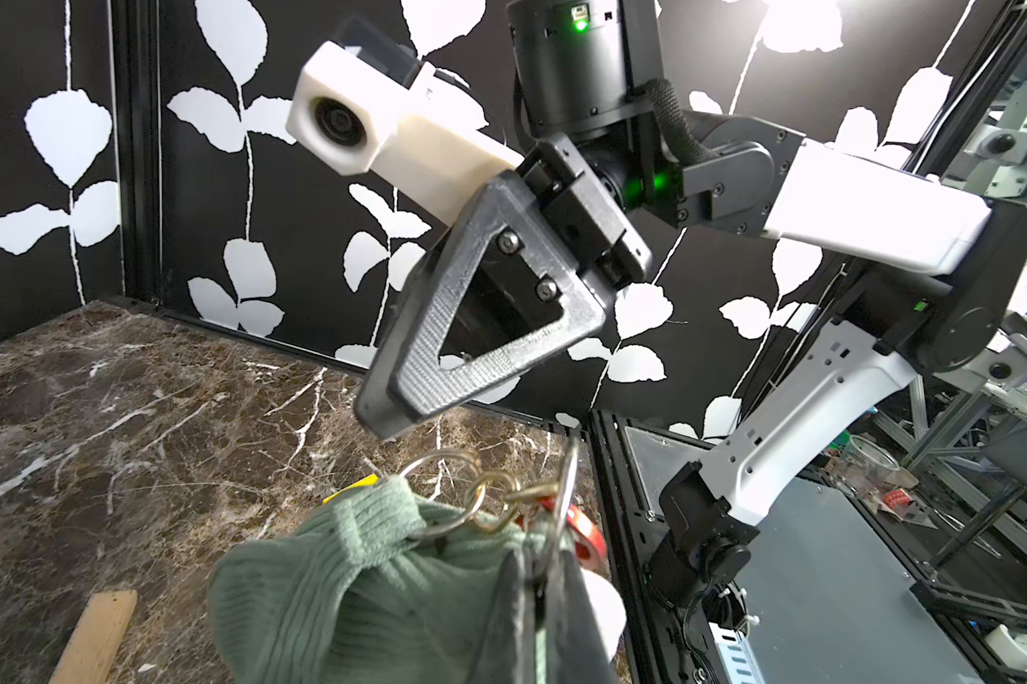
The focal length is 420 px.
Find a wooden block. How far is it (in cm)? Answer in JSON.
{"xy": [80, 673], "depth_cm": 26.3}
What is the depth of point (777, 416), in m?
0.377
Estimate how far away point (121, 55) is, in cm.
49.7
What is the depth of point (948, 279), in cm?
29.5
